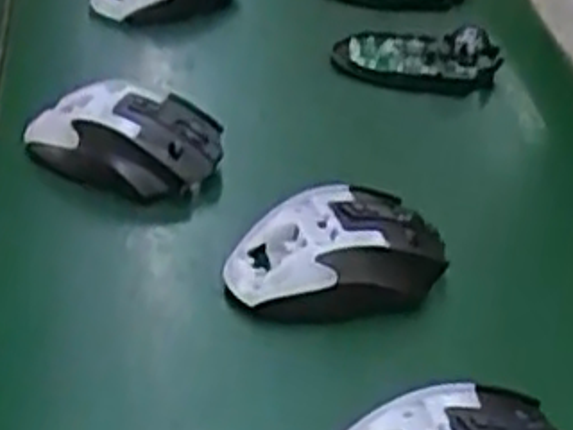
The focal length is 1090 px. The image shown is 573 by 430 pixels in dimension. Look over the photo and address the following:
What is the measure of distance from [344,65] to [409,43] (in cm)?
5.4

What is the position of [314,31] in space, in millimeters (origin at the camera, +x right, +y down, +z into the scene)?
(22, -144, 866)

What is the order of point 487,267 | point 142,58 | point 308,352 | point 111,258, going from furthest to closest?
point 487,267 > point 142,58 > point 111,258 > point 308,352

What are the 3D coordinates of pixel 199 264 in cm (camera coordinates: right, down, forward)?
(-4.6, 2.6, 57.8)

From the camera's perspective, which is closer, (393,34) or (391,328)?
(391,328)

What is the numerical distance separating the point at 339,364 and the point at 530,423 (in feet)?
0.323

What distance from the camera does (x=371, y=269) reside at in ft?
1.831

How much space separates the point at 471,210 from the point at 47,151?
1.200 ft

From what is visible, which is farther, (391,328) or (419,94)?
(419,94)

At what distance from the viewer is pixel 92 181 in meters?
0.640

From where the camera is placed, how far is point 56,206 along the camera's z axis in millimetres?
632

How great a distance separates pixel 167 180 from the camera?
2.058 feet

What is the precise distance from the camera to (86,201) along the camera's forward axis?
62.9 cm

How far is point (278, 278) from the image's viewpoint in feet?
1.803

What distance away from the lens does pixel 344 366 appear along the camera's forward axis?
20.35 inches

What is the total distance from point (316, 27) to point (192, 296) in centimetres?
36.4

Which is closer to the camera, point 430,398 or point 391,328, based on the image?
point 430,398

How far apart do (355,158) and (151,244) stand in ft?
0.990

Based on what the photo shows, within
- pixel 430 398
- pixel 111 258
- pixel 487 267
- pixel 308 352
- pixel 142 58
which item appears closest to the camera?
pixel 430 398

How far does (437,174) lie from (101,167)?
0.309 m

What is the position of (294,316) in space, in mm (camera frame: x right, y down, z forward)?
(4, 51, 548)

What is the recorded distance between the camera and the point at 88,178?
25.24 inches

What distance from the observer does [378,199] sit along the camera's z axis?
586 mm
